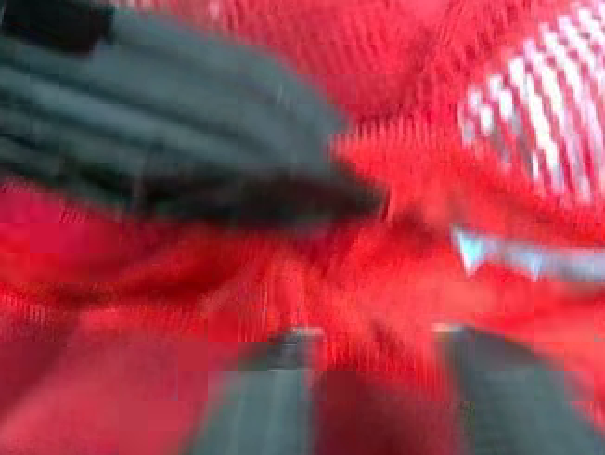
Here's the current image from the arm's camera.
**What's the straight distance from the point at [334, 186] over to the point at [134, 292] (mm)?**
Around 50 millimetres, point to point.

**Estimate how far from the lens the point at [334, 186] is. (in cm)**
That's 12.0 centimetres.

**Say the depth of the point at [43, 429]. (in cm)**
Somewhere near 12.9 centimetres.

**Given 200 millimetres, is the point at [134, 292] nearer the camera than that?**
Yes

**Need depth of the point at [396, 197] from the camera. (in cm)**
Roughly 12.5 centimetres.

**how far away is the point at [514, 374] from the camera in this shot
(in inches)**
It's roughly 3.1 inches from the lens.

